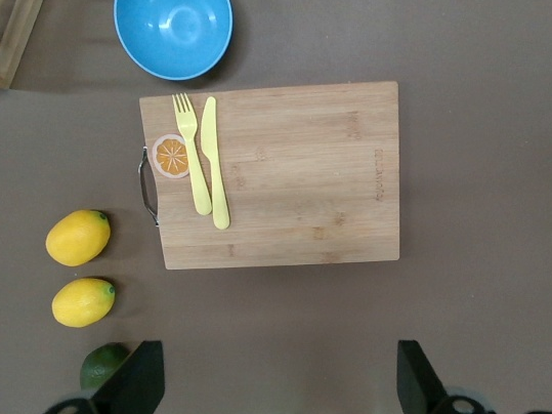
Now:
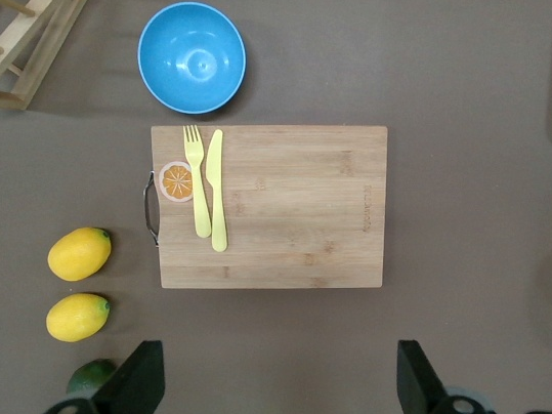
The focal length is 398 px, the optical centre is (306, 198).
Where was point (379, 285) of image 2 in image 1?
[396, 258]
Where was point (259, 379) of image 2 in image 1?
[274, 359]
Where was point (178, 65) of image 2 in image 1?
[162, 27]
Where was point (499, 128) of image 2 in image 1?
[528, 75]
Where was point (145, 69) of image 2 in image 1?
[125, 34]
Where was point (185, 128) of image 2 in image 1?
[175, 97]
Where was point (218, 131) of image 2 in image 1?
[211, 99]
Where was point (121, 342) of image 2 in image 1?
[130, 326]
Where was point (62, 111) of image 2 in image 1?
[47, 88]
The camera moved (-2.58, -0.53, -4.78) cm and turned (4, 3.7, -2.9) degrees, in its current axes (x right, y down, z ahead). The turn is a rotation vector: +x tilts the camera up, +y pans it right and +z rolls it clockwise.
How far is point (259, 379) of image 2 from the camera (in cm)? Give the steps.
Match in image 1: (274, 359)
Lens distortion: small
With the camera's turn undone = (274, 359) rotated by (-4, -3.7, 2.9) degrees = (237, 391)
Shift in x = 237 − 259 = -22 px
Pixels from centre = 237 − 306 = -69 px
Depth = (focal length × move right − pixels from centre × move ahead) / shift = (398 × (-2.58) − (-69) × (-4.78)) / (-22) = (-1026.84 − 329.82) / (-22) = -1356.66 / (-22) = 61.7 cm
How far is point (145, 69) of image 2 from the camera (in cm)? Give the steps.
Match in image 1: (125, 34)
Lens distortion: small
With the camera's turn undone = (125, 34) rotated by (-4, -3.7, 2.9) degrees = (106, 52)
Shift in x = 106 − 145 = -39 px
Pixels from centre = 106 − 306 = -200 px
Depth = (focal length × move right − pixels from centre × move ahead) / shift = (398 × (-2.58) − (-200) × (-4.78)) / (-39) = (-1026.84 − 956) / (-39) = -1982.84 / (-39) = 50.8 cm
